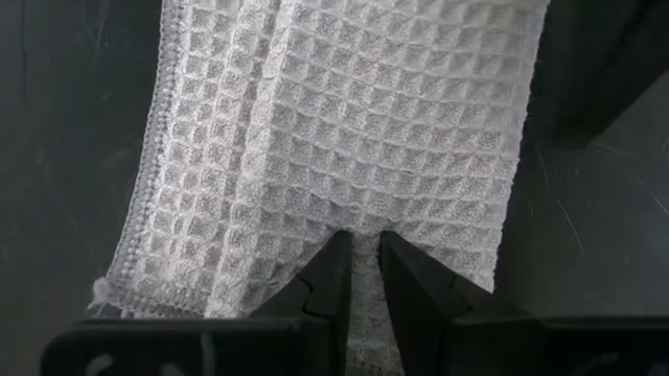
Prompt: How far do the fingertips need to slide left or right to match up with the white waffle-weave towel at (345, 136)?
Response: left 8 millimeters

Prompt: Based on the wrist camera, what up or down move of the end effector aligns it with the white waffle-weave towel at (345, 136)?
(1) down 37 millimeters
(2) up 37 millimeters
Response: 2

